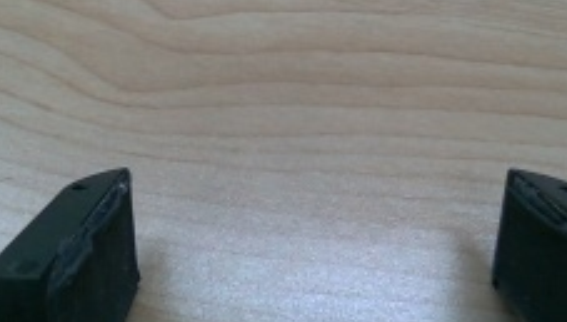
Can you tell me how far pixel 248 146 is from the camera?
0.123 meters

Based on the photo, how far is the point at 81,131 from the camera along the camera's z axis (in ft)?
0.405

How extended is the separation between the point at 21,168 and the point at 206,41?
0.176 feet

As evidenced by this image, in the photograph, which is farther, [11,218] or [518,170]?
[11,218]

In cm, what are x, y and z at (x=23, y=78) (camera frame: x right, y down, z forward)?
(-6.3, -2.0, 13.1)

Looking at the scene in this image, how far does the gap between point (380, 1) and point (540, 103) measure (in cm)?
4.8

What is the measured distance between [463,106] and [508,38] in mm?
26

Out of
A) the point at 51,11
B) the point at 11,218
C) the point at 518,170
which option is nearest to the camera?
the point at 518,170

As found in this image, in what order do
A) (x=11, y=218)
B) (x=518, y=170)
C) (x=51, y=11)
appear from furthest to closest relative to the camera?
(x=51, y=11), (x=11, y=218), (x=518, y=170)

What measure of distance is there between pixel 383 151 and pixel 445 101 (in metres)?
0.021

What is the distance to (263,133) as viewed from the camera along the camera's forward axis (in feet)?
0.408

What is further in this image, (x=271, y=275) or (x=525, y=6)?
(x=525, y=6)

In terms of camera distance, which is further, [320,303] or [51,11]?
[51,11]

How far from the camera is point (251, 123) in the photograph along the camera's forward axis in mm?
126

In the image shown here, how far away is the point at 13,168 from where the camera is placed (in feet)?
0.387

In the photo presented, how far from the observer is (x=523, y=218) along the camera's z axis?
84 mm

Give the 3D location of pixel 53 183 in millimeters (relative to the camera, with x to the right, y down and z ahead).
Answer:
(-50, 5, 117)

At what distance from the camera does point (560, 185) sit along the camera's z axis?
0.085m

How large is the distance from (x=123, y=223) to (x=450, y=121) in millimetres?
79

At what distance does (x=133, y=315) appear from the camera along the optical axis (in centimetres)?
10.3

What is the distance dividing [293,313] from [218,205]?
0.091 feet

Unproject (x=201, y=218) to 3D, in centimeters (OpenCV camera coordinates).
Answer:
(-1.7, 1.2, 11.3)

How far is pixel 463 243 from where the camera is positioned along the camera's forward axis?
112mm
